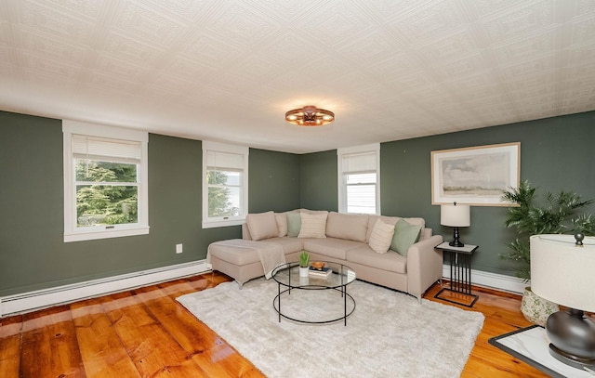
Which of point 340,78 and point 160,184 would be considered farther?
point 160,184

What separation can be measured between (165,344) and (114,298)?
60.6 inches

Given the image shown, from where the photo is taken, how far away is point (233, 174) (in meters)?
5.20

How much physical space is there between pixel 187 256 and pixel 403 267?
132 inches

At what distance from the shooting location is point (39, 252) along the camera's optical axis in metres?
3.20

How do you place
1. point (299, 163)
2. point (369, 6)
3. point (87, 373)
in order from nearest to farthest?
point (369, 6)
point (87, 373)
point (299, 163)

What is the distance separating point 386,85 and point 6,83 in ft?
10.2

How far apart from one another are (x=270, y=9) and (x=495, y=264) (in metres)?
4.23

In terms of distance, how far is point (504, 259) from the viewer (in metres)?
3.62

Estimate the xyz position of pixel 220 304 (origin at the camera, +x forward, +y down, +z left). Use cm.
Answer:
(324, 139, 93)

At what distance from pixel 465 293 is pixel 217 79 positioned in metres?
3.93

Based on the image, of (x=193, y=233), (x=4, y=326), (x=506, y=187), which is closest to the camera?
(x=4, y=326)

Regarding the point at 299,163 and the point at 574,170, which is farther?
the point at 299,163

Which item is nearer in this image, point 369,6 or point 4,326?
point 369,6

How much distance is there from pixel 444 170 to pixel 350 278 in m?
2.38

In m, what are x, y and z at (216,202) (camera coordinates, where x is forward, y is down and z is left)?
(4.94, 0.24, 1.50)

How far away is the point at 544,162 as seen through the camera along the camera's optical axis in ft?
11.1

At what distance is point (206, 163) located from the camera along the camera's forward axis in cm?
474

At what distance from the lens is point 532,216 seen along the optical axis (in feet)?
9.53

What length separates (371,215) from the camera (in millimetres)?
4789

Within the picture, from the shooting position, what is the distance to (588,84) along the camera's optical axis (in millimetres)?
2273

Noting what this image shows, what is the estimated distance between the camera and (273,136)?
4246 millimetres

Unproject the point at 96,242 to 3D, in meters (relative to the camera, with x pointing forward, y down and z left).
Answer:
(3.60, 0.72, 2.70)
